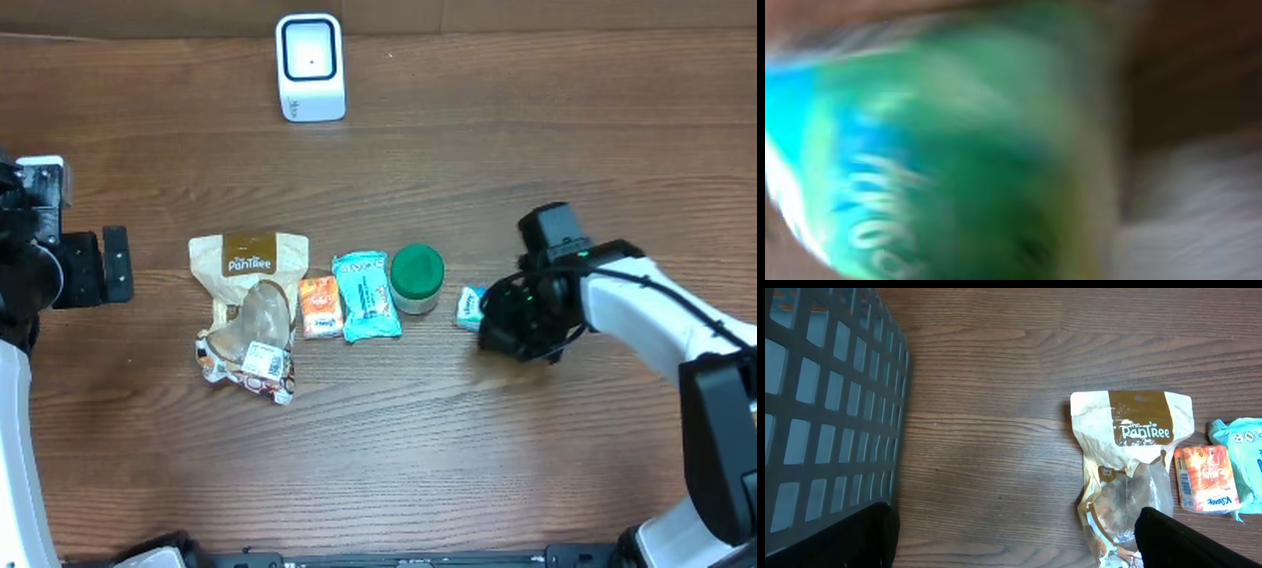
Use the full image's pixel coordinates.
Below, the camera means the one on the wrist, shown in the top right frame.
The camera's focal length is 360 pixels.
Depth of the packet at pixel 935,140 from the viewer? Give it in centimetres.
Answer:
It's about 6.2 cm away.
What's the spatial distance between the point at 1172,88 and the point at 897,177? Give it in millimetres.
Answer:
Around 51 mm, point to point.
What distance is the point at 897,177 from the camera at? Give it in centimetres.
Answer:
Roughly 6.5 cm from the viewpoint.
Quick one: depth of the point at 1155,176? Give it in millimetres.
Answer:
Roughly 74 mm.
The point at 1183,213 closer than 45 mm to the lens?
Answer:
no
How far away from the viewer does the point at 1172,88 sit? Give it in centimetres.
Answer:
The camera is 6.4 cm from the point at 1172,88.
